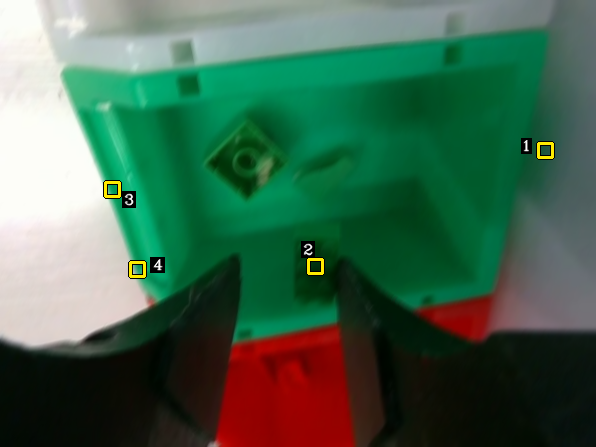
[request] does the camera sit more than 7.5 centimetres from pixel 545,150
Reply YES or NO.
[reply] YES
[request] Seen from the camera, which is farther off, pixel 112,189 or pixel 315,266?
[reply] pixel 112,189
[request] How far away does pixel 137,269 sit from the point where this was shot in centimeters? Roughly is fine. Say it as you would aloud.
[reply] twenty centimetres
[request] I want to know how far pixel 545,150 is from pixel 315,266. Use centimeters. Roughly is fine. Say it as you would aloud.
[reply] eleven centimetres
